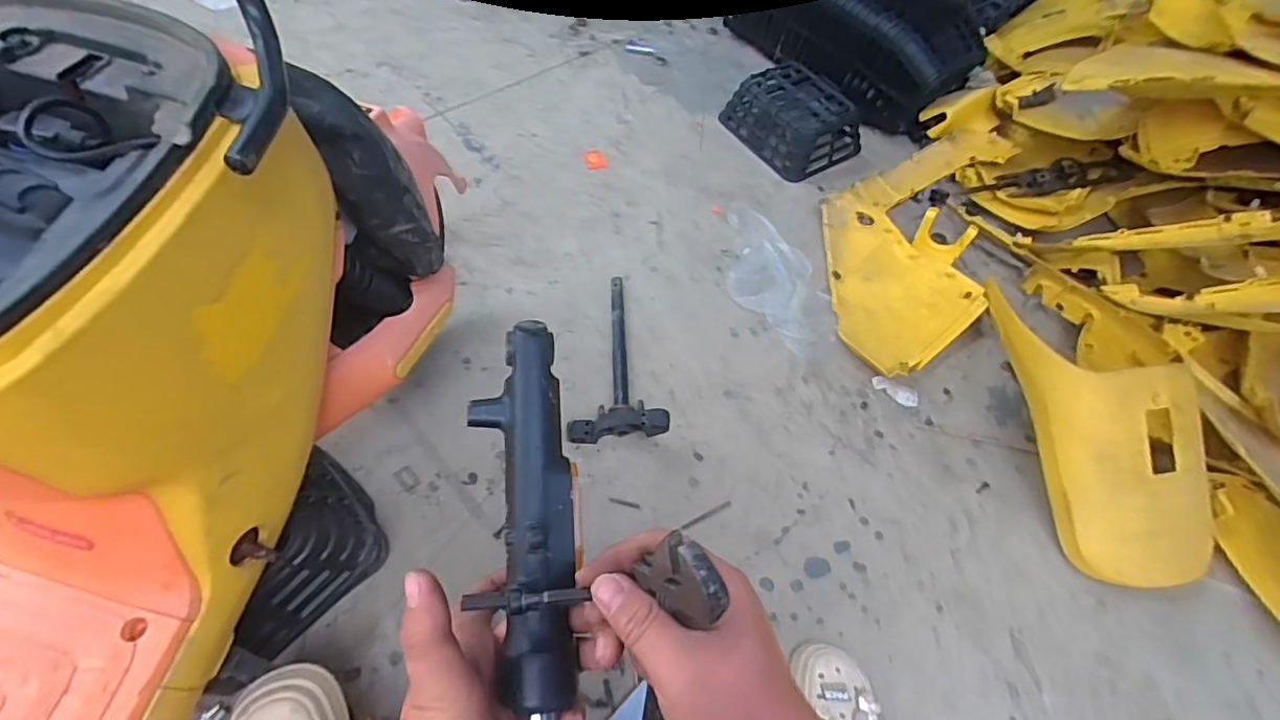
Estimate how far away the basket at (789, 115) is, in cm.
152.2
